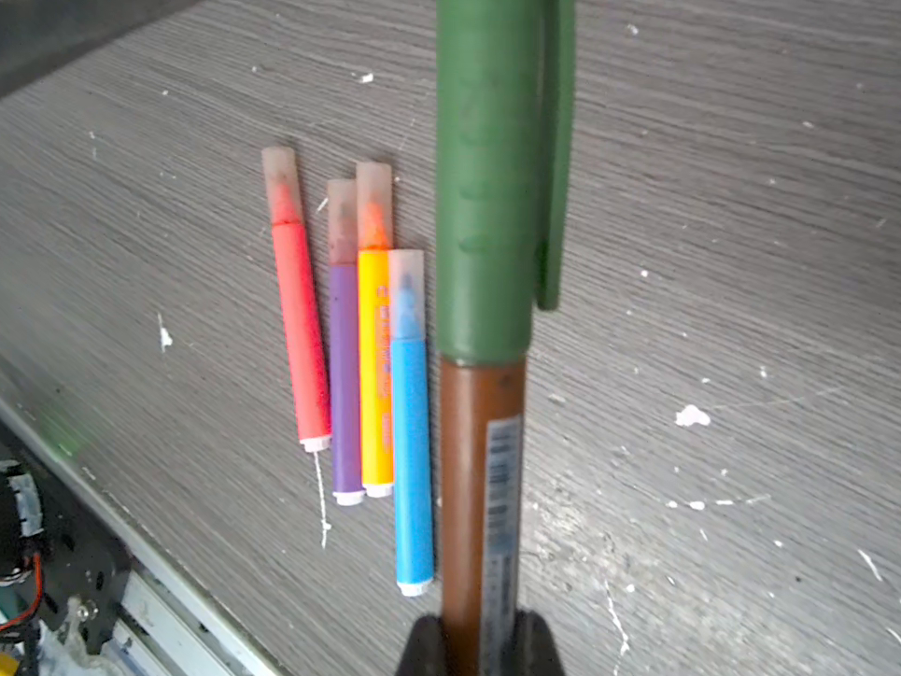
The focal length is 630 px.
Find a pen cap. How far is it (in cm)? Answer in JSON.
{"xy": [278, 159], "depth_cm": 29.4}
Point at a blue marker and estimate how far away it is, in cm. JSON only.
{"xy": [415, 564], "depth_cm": 25.5}
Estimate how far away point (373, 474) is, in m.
0.263
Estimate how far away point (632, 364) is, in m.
0.228
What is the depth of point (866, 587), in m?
0.193
